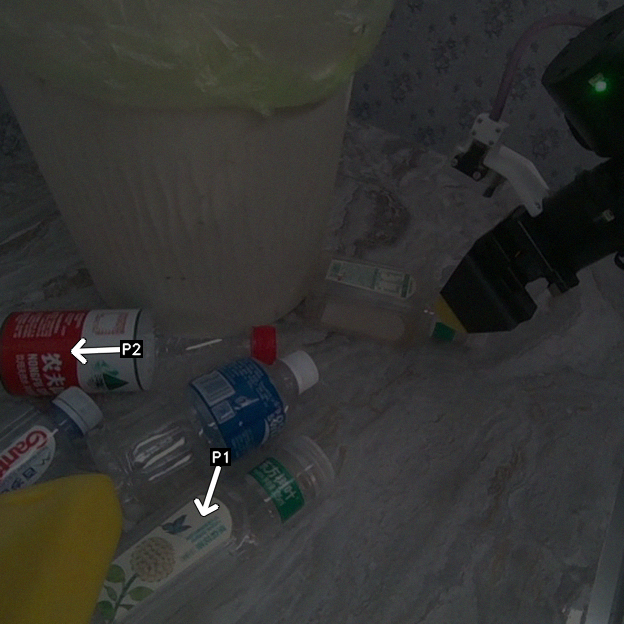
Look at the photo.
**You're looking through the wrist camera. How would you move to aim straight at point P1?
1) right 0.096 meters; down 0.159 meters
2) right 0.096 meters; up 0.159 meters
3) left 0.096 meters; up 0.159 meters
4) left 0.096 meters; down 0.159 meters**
4

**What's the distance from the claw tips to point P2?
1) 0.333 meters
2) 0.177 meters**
1

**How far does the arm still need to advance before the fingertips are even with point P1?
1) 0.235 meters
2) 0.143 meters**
2

